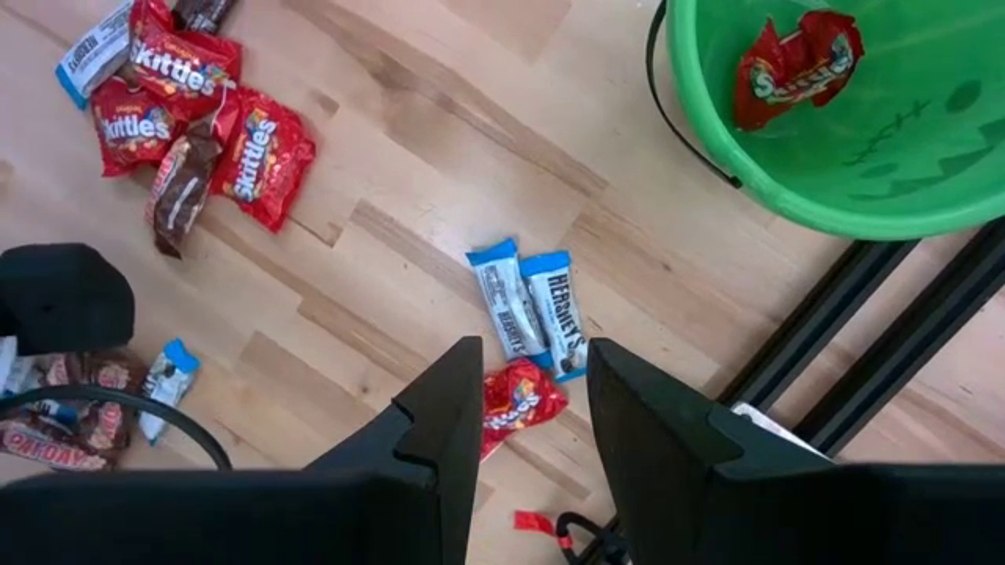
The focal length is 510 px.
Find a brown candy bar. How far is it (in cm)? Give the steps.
Pixel: (179, 193)
Opposite edges: (158, 248), (205, 122)
Apparent size = √((205 - 158)² + (248 - 122)²) = 134 px
Physical size ≈ 9.5 cm
Distance = focal length · physical size / apparent size = 510 · 9.5 / 134 = 36.2 cm
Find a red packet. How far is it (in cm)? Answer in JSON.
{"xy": [796, 68], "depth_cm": 28.5}
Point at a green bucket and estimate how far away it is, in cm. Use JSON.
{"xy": [877, 167], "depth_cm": 24.7}
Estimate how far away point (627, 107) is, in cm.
32.0
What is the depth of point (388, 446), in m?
0.063
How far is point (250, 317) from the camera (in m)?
0.381
